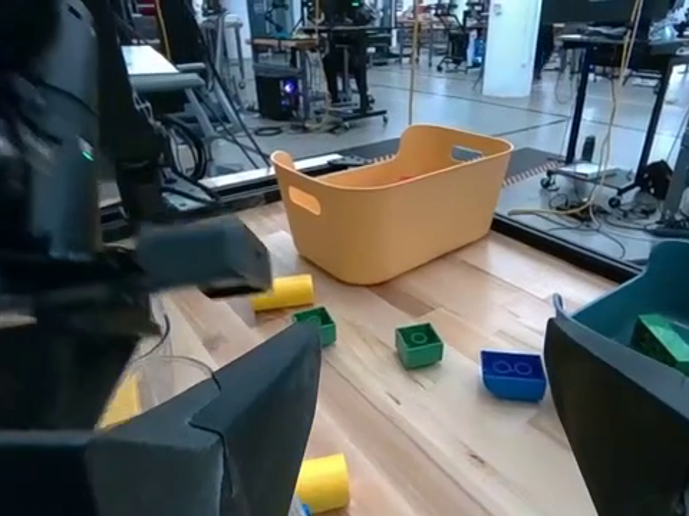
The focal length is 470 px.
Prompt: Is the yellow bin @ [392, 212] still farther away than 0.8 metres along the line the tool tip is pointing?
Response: No

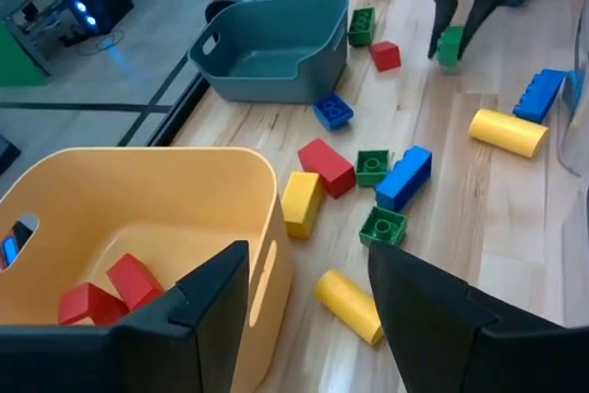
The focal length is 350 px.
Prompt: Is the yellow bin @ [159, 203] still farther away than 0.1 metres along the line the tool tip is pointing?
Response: Yes

